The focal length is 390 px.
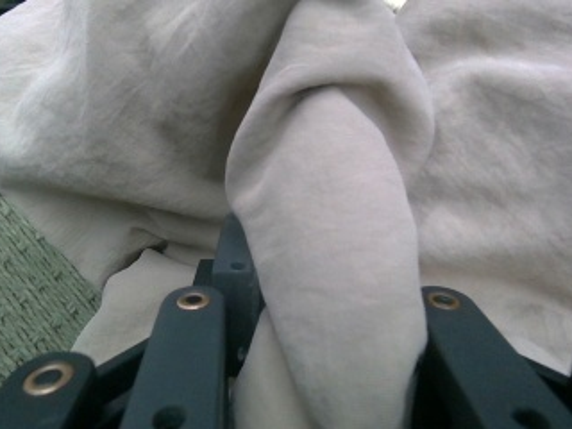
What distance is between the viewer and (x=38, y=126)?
118 millimetres

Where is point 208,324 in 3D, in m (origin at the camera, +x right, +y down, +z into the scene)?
(-0.014, 0.020, 0.069)

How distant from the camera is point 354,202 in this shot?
72 millimetres

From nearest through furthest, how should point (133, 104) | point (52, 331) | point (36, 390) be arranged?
point (36, 390) → point (133, 104) → point (52, 331)

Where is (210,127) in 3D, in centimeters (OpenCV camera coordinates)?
(-2.2, -2.5, 11.1)

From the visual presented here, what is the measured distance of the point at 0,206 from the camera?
0.231 meters

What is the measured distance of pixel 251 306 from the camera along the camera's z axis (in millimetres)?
83

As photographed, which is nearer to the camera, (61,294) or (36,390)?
(36,390)

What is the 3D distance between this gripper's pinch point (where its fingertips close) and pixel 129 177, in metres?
0.055

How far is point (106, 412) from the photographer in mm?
61

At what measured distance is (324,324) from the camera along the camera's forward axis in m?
0.068

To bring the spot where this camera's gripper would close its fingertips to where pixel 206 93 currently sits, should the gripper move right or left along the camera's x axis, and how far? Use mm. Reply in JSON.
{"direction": "left", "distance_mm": 23}

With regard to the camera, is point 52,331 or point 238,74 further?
point 52,331

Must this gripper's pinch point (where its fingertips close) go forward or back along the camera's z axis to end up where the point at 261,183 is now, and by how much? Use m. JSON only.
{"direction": "back", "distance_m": 0.030}

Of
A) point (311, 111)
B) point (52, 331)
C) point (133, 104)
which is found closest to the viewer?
point (311, 111)

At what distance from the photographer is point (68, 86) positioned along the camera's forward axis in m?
0.113

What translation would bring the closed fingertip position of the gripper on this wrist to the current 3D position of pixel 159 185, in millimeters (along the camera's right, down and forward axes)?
(-43, -16, 10)

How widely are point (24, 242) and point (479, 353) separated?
0.246m

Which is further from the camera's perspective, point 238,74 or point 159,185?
point 159,185

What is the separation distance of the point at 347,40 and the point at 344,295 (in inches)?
2.02

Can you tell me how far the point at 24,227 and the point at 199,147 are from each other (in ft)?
0.579

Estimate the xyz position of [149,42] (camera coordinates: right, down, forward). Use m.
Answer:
(-0.037, -0.046, 0.101)

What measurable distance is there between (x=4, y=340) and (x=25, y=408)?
0.186m

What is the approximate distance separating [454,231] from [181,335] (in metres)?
0.083

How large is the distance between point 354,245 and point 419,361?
0.023 metres

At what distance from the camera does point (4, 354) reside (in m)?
0.189

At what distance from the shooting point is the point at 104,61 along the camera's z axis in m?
0.104
